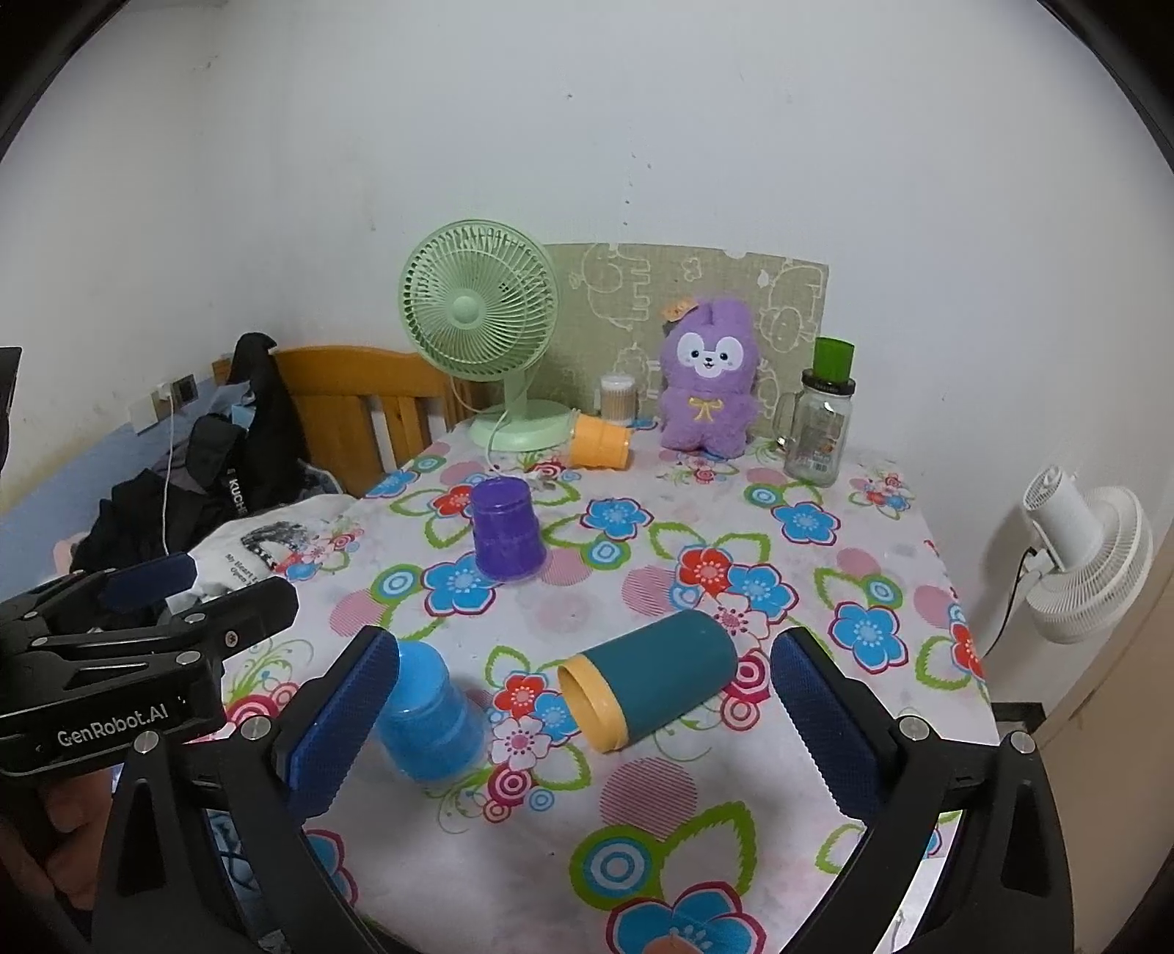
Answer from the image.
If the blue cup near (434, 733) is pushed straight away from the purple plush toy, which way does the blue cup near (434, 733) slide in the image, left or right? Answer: left
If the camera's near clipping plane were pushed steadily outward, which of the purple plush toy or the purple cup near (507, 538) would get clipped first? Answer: the purple cup
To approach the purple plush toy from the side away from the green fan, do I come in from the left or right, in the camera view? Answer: right
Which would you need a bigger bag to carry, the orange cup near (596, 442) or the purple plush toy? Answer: the purple plush toy
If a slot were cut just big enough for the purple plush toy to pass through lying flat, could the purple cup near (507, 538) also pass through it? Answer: yes
